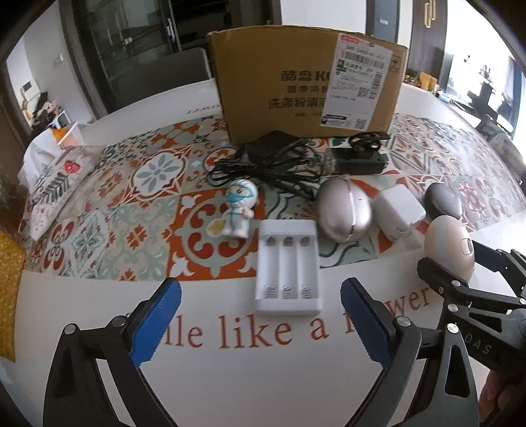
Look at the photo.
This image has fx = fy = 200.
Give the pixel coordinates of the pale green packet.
Not in this picture

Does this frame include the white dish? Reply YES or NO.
NO

